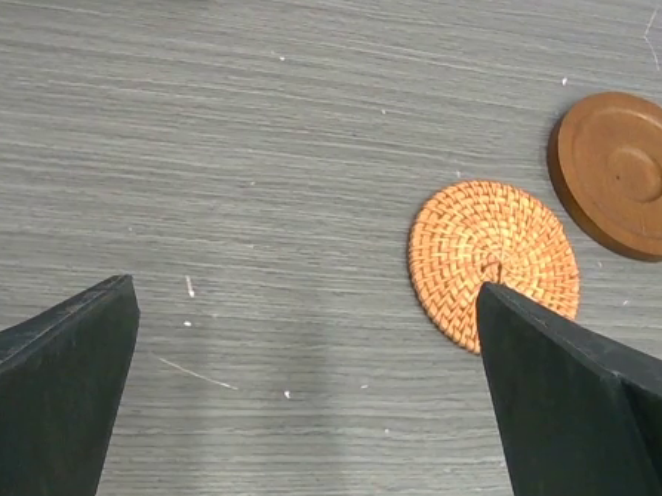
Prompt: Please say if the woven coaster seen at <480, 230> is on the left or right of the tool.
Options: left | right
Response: right

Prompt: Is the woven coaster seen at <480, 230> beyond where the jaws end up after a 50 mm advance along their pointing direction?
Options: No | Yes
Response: Yes

